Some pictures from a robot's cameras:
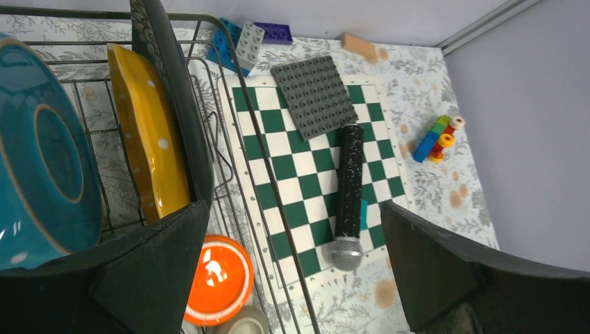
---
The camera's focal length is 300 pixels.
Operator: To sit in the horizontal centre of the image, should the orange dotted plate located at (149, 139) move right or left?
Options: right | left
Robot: right
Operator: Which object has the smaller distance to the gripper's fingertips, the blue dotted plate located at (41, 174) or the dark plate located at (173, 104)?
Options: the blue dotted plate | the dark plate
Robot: the dark plate
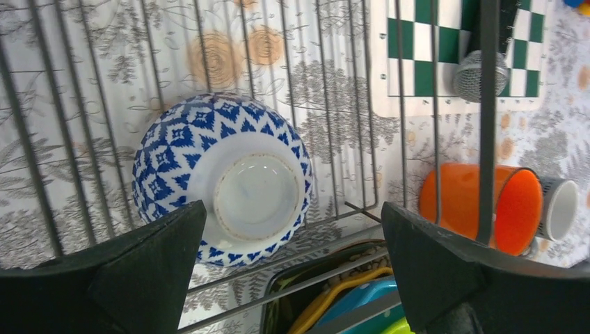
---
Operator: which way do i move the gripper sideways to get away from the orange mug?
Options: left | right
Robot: left
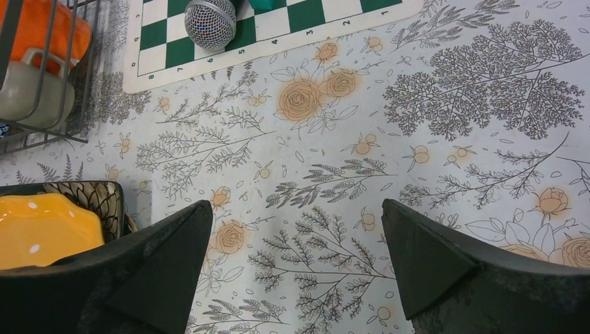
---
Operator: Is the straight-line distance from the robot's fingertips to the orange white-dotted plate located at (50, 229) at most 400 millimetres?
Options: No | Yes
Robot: Yes
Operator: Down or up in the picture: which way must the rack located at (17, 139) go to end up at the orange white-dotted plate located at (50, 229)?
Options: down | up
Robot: down
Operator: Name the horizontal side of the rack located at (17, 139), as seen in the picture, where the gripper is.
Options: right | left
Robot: right
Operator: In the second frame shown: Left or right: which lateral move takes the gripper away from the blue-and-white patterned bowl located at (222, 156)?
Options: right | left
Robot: right
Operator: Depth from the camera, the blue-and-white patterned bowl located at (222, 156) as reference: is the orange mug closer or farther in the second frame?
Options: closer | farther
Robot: farther
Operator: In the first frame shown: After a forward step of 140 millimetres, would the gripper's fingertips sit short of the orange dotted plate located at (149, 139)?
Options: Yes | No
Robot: No
